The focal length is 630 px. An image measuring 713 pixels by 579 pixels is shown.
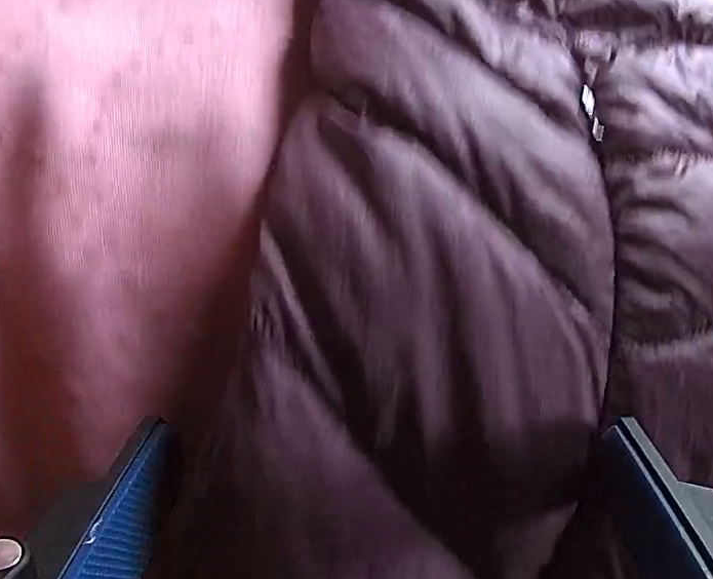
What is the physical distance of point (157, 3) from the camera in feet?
0.551

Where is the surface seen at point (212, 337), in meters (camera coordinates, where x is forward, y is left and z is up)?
(0.128, 0.029, -0.010)

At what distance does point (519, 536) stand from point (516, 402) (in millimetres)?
24

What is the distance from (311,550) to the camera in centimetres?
10.0

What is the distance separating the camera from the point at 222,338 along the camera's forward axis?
0.128 meters

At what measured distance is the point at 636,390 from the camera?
11.7 cm

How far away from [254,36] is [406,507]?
13.1cm

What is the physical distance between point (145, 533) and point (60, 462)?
0.025 metres

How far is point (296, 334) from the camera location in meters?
0.114

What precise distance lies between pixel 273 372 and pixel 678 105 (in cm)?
13.4

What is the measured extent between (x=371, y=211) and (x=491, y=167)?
3.0 centimetres

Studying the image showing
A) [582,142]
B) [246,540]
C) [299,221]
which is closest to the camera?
[246,540]

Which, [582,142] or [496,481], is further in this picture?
[582,142]

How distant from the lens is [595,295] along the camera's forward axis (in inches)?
4.92

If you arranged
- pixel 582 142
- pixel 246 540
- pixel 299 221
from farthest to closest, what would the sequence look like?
pixel 582 142
pixel 299 221
pixel 246 540

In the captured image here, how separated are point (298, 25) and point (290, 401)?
0.118 meters

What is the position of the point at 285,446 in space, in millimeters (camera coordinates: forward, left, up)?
(106, 12, -27)

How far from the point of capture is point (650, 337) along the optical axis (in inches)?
4.79

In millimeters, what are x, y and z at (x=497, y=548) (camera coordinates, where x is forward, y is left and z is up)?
(105, -24, -46)

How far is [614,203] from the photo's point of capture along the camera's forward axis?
0.137 m

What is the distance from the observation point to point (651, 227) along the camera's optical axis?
132 mm

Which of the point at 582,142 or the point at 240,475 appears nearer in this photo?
the point at 240,475
